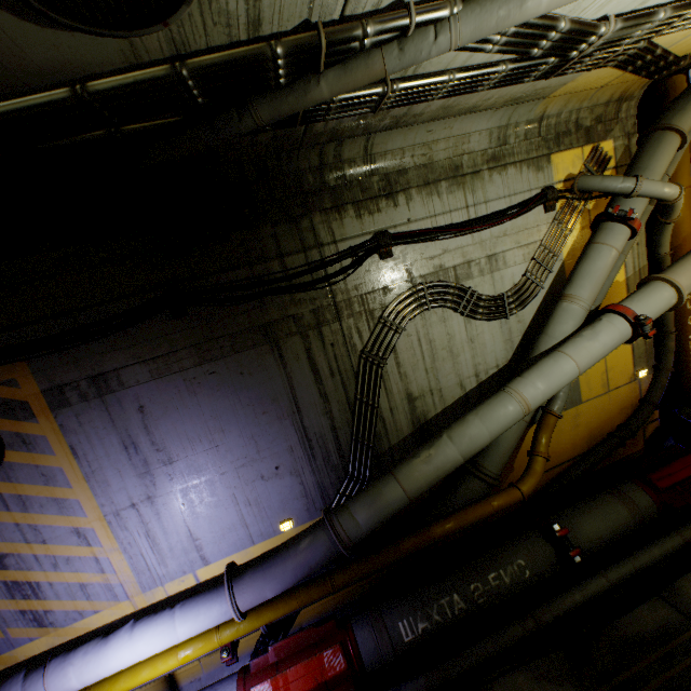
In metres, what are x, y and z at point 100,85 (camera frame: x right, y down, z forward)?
(-1.46, -1.55, 2.07)

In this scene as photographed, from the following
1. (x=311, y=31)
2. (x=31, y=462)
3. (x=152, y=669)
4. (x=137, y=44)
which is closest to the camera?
(x=137, y=44)

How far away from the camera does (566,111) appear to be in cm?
548

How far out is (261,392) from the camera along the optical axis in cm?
502

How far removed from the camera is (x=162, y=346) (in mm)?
4594

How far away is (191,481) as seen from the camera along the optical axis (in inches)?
195

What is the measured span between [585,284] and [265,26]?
17.8 feet

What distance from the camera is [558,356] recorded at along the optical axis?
495 cm

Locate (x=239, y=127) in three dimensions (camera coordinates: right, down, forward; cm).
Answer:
(-84, -172, 273)

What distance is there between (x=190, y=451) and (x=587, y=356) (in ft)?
19.0

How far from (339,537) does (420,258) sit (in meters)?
4.05

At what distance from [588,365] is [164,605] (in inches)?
250

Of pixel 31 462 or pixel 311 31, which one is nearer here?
pixel 311 31

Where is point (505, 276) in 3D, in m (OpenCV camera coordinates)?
(2.68, -1.15, 5.77)

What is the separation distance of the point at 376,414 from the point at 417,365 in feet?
3.37

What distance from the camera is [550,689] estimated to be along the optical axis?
4.32 metres

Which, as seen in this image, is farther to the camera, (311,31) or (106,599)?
(106,599)

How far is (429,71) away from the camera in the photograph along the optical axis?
128 inches

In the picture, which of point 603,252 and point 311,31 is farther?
point 603,252

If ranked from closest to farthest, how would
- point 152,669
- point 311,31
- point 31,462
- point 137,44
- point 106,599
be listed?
point 137,44 < point 311,31 < point 152,669 < point 31,462 < point 106,599

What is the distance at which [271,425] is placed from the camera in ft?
16.9

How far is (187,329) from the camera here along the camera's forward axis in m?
4.64

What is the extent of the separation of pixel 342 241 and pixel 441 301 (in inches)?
71.5
